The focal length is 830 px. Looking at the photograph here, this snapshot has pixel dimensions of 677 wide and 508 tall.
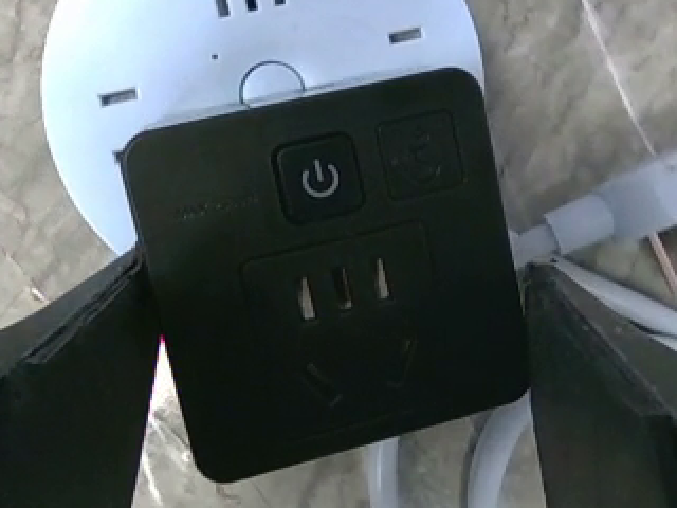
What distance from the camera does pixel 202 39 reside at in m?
0.18

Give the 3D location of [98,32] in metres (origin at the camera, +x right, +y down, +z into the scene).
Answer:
(-0.053, -0.049, 0.182)

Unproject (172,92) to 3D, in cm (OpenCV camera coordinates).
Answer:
(-3.7, -3.6, 18.3)

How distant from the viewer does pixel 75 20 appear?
18.2 centimetres

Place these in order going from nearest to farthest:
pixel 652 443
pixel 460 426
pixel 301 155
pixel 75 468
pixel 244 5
pixel 652 443, pixel 75 468, pixel 301 155, pixel 244 5, pixel 460 426

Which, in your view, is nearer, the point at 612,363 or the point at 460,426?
the point at 612,363

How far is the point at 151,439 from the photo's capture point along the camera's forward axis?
222mm

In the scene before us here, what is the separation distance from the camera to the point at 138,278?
0.443 feet

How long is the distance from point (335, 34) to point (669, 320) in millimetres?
115

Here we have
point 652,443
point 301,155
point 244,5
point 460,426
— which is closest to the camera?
point 652,443

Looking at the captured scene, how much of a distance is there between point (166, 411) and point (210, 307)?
0.307 feet

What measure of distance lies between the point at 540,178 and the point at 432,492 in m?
0.09

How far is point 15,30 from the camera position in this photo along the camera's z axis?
230 mm

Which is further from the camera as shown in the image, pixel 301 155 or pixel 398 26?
pixel 398 26

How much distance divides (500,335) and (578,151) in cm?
9.9

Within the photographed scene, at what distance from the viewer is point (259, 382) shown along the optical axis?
0.14 m

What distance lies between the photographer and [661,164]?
217 mm

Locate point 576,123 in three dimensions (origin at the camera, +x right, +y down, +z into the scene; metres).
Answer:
(0.066, -0.036, 0.223)

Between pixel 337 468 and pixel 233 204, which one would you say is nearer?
pixel 233 204

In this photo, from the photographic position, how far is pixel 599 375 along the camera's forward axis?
0.321 feet

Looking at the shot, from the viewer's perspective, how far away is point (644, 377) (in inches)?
3.61

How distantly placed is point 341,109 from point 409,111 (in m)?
0.01

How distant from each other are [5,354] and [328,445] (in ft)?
0.20
